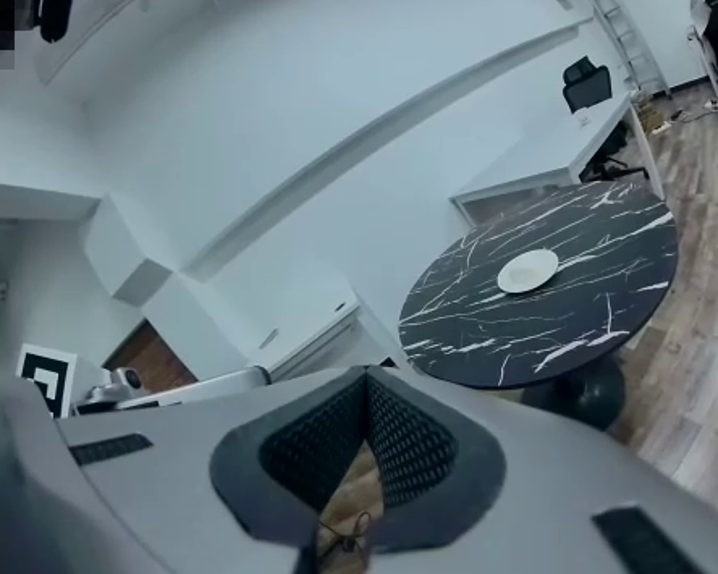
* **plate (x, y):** (529,272)
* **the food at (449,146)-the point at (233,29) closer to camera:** not in frame
